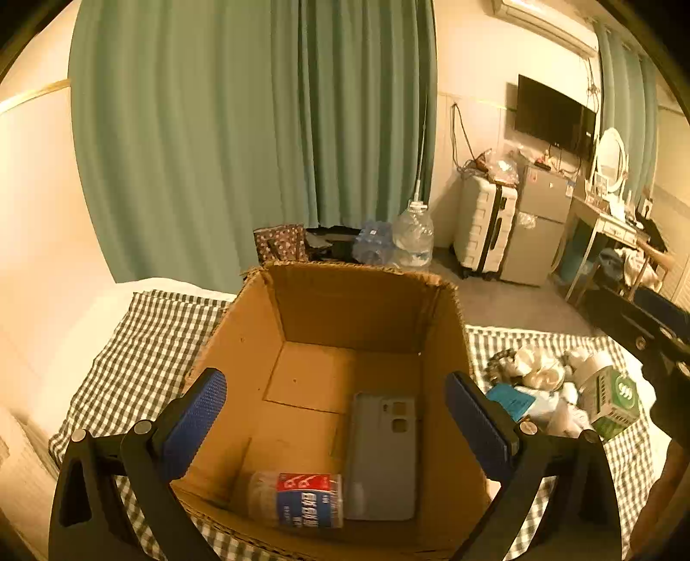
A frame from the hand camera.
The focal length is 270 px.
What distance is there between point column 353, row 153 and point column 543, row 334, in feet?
~5.7 feet
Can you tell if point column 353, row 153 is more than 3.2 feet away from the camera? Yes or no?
yes
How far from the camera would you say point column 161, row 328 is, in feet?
~1.3 feet
